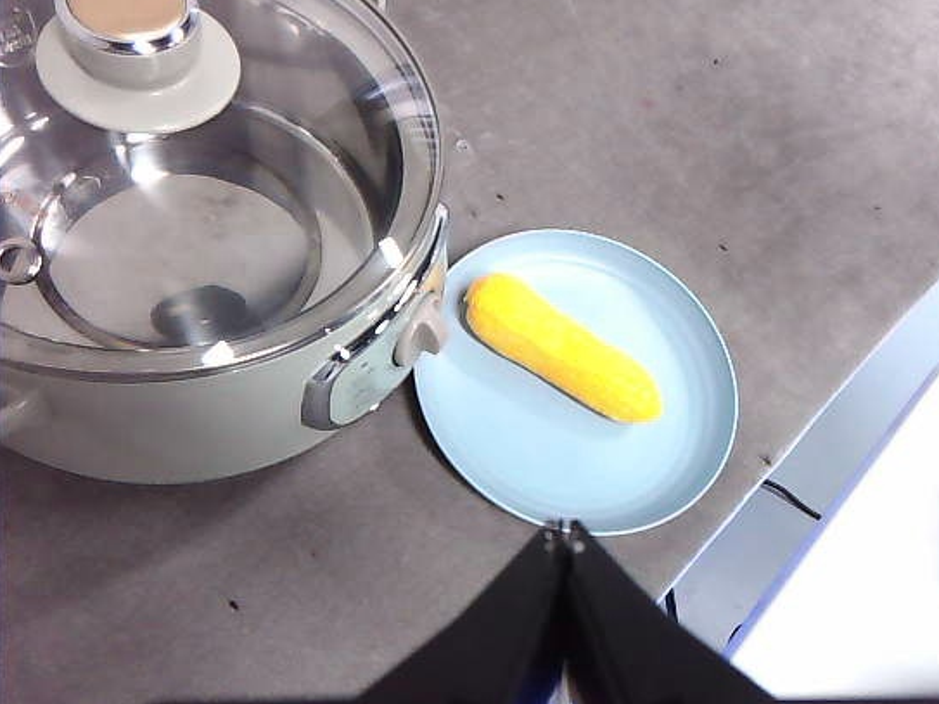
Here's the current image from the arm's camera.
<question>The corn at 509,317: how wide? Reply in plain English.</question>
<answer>For the corn at 509,317, the width is 1.6 in.</answer>
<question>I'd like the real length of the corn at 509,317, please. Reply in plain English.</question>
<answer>The real-world length of the corn at 509,317 comes to approximately 5.3 in.</answer>
